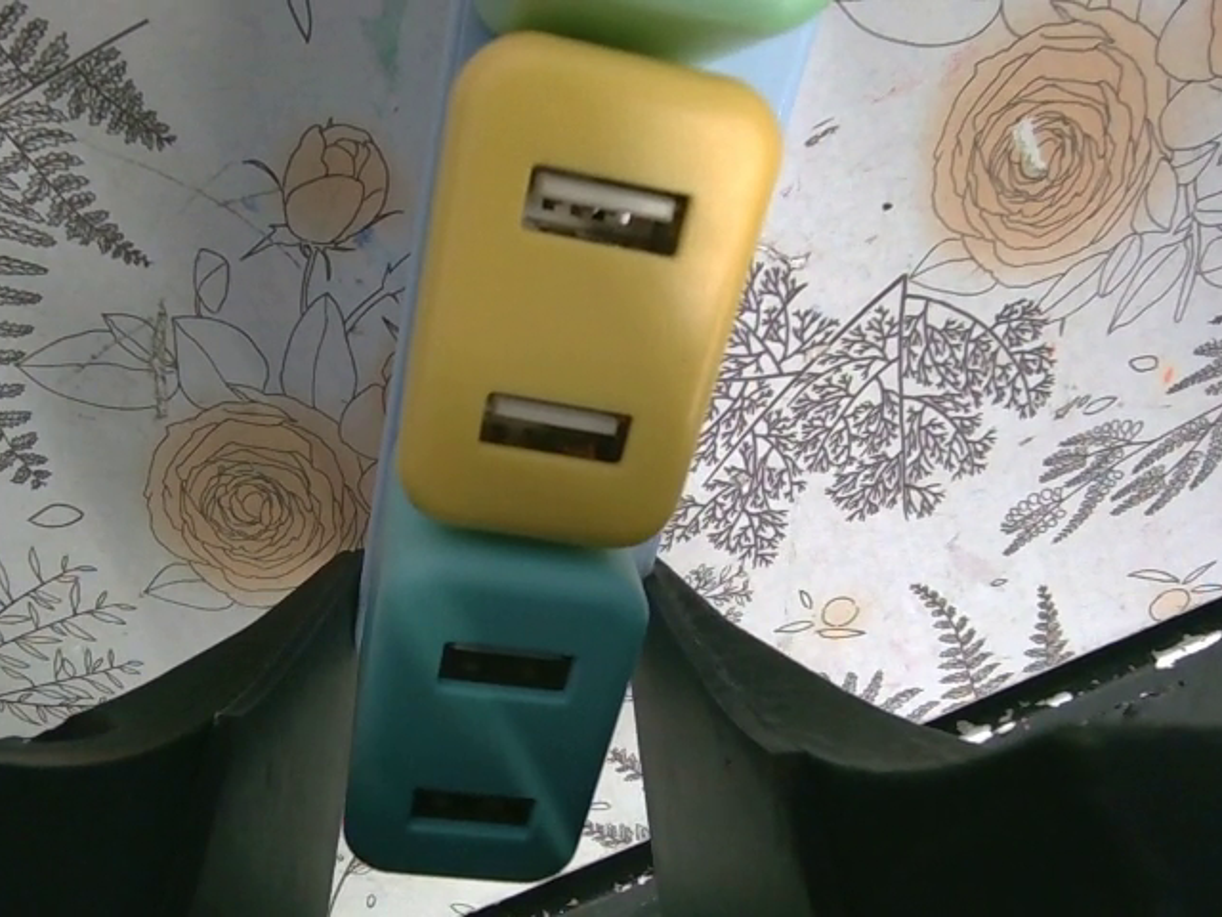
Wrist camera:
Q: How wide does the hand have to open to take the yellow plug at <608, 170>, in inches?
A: I'd say 1.0 in.
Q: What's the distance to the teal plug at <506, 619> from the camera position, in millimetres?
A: Depth: 81 mm.
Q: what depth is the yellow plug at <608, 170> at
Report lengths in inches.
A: The camera is 2.4 in from the yellow plug at <608, 170>.
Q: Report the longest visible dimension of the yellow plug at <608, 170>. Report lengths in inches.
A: Roughly 1.6 in.
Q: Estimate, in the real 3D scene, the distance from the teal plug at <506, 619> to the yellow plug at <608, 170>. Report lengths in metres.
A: It comes to 0.043 m.
